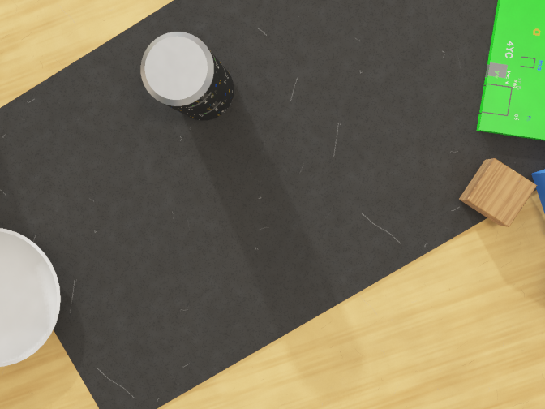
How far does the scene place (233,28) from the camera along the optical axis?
27.48 inches

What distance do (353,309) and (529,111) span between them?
0.224 metres

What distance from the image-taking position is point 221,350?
705 millimetres

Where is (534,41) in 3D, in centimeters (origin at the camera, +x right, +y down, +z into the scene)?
(21.8, -13.6, 67.0)

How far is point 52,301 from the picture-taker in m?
0.699

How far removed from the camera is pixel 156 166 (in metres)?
0.705

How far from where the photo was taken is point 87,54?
70.7 cm

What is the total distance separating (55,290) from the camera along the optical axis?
0.693 meters

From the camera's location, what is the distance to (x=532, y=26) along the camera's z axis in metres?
0.670

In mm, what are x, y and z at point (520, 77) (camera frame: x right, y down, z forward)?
(207, -106, 671)

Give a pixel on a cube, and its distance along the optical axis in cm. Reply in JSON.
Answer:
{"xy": [498, 192], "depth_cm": 64.7}

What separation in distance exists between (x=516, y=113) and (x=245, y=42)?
238mm

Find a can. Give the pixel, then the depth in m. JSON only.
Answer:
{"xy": [186, 76], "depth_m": 0.567}

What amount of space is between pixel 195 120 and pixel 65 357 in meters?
0.242

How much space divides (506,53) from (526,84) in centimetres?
3.1

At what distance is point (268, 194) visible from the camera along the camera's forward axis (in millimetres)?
699
